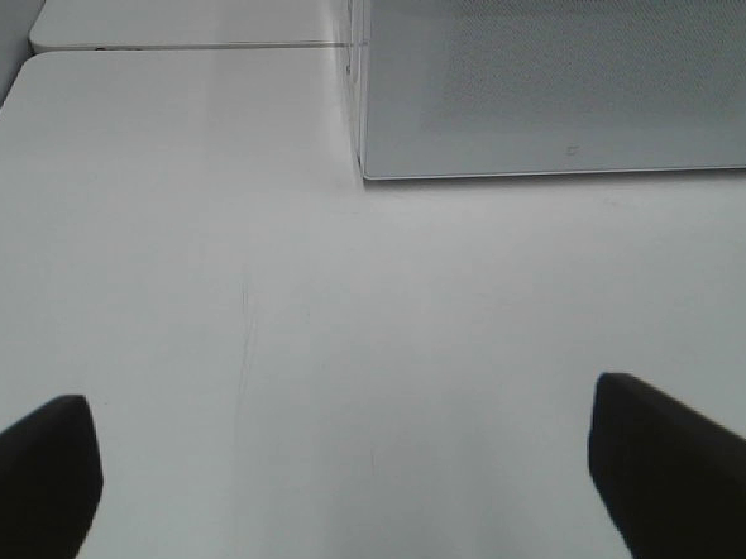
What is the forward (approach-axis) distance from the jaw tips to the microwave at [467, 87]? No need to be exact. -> Around 38 centimeters to go.
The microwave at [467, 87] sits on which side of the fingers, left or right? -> Right.
